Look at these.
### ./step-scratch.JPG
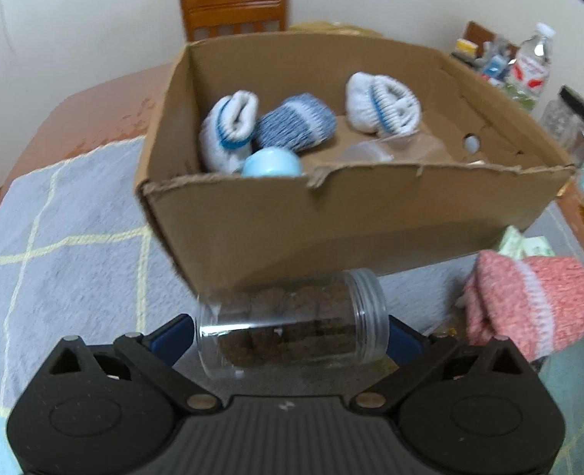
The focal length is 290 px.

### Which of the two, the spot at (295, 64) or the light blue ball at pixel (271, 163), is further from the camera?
spot at (295, 64)

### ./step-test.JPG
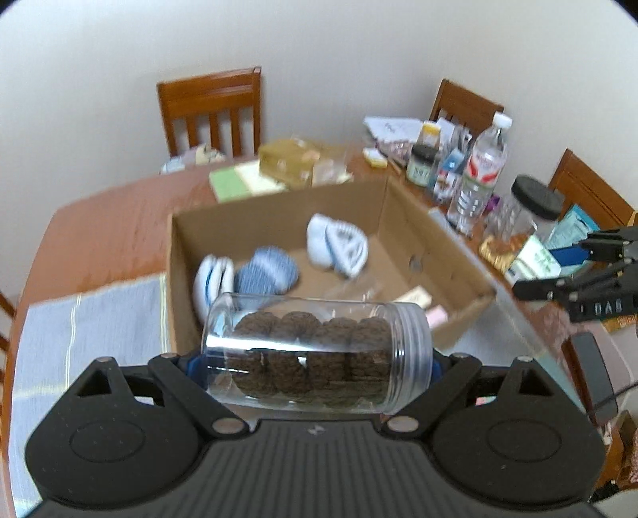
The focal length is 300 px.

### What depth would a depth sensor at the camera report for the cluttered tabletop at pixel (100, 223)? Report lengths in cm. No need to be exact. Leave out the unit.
46

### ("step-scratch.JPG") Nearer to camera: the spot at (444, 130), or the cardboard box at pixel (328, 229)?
cardboard box at pixel (328, 229)

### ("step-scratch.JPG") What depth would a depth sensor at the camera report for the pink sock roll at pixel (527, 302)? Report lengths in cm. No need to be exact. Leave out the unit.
10

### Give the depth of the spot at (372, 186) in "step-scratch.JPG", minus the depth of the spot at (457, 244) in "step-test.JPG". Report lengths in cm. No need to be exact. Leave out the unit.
-19

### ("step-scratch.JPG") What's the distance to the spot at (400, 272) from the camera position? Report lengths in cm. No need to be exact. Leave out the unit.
20

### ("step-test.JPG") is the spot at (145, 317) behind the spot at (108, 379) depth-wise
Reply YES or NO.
YES.

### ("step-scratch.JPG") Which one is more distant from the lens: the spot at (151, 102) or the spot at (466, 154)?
spot at (151, 102)

